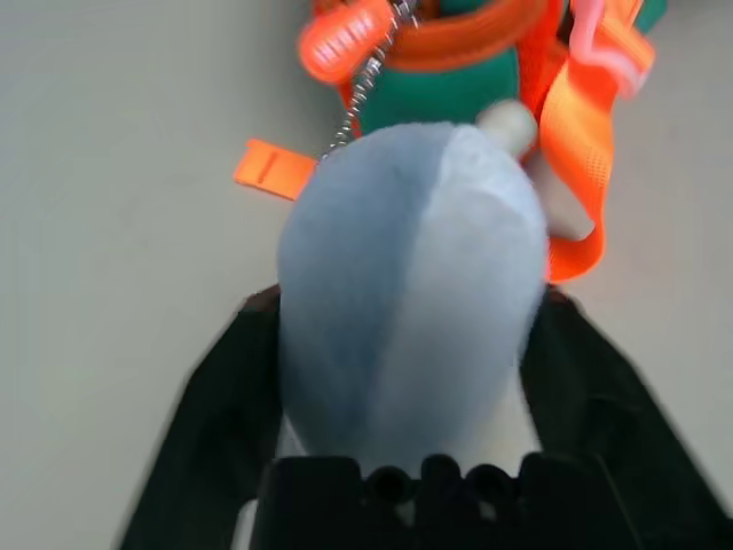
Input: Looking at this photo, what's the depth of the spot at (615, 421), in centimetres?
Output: 7.5 centimetres.
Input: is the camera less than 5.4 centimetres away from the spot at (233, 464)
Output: No.
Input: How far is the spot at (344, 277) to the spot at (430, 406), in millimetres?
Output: 31 millimetres.
